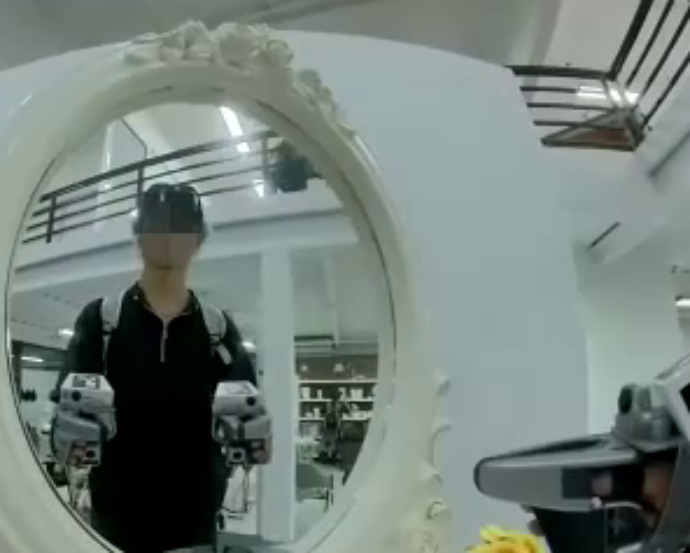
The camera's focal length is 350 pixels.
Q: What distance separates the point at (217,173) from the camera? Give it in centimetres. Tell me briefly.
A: In this image, the depth of the point at (217,173) is roughly 379.9cm.
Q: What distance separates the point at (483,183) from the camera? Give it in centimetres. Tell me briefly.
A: In this image, the depth of the point at (483,183) is roughly 88.3cm.
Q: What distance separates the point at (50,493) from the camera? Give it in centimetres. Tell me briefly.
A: In this image, the depth of the point at (50,493) is roughly 16.2cm.
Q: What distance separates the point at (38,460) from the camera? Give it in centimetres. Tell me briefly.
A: In this image, the depth of the point at (38,460) is roughly 17.0cm.
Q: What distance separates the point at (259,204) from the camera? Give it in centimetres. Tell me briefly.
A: In this image, the depth of the point at (259,204) is roughly 347.2cm.
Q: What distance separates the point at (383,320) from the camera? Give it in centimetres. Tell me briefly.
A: In this image, the depth of the point at (383,320) is roughly 50.7cm.
